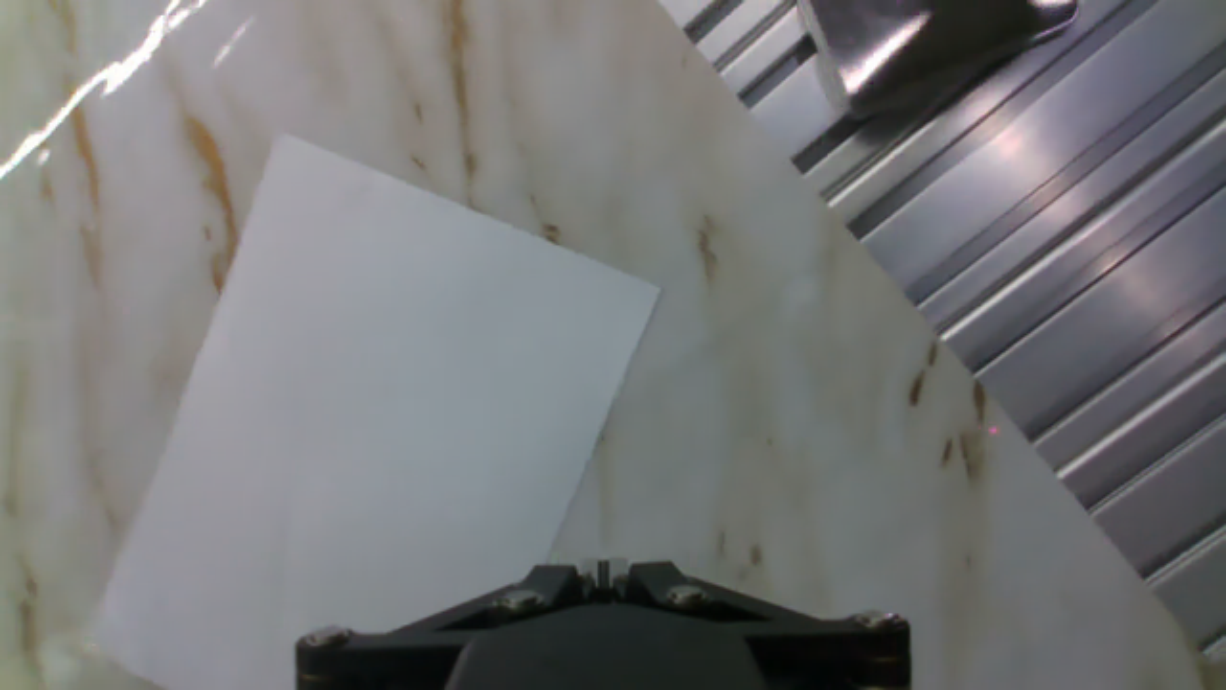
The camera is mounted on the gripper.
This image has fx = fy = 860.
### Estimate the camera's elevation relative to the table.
408 mm

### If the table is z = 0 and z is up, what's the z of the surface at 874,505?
0 mm

